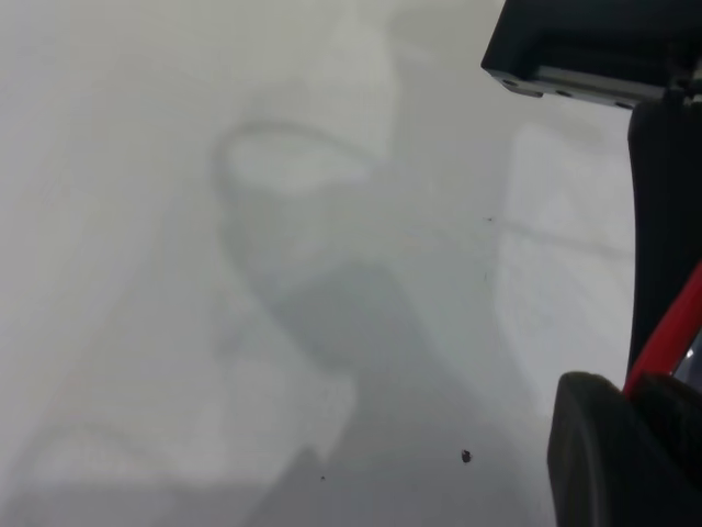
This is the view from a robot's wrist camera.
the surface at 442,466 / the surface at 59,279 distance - 16 centimeters
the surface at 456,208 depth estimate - 30 centimeters
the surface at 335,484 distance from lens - 25 centimeters
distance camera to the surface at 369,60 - 33 centimeters
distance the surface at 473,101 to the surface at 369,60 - 5 centimeters
